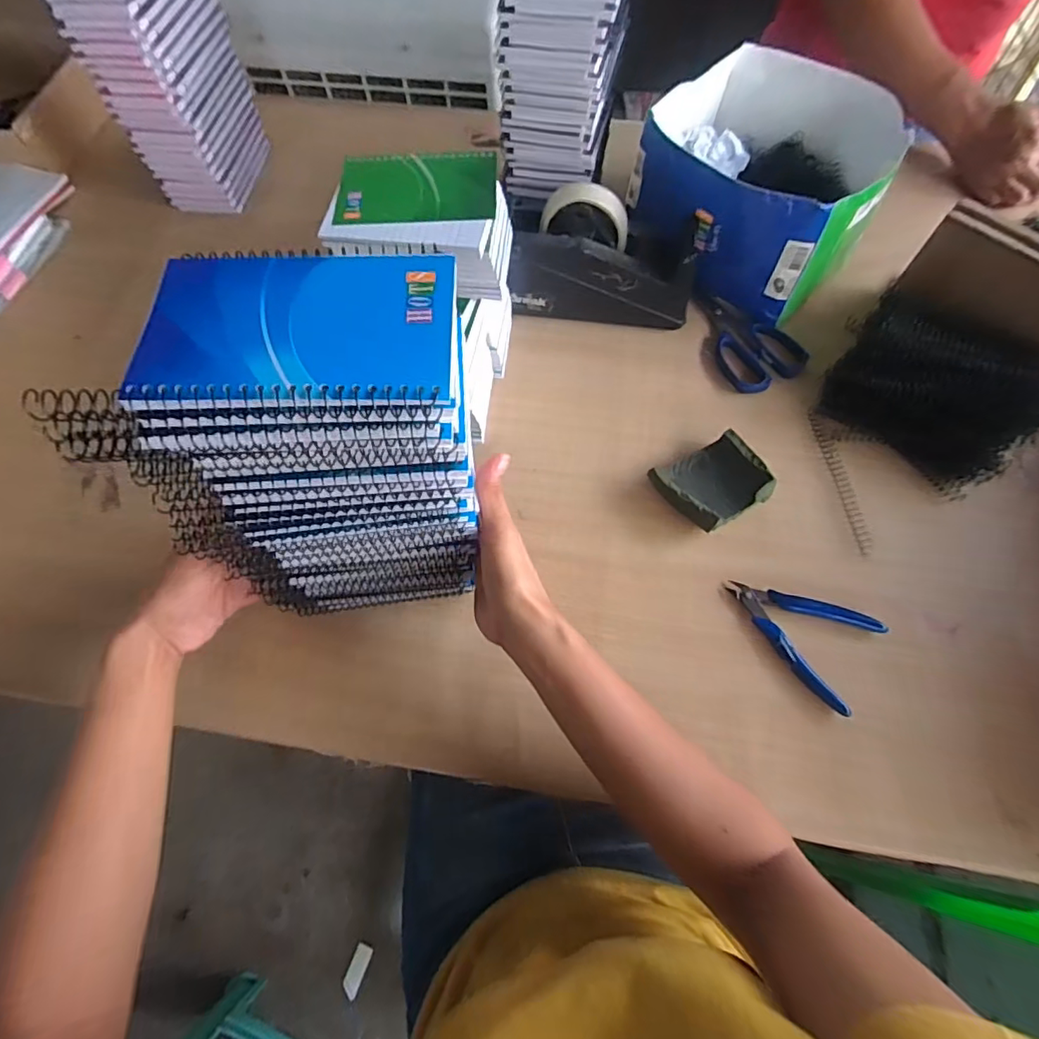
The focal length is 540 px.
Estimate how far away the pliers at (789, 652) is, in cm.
44.1
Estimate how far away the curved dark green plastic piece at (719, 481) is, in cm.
48.6
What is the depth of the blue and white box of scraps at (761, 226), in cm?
56.7
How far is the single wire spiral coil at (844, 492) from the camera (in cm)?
49.4
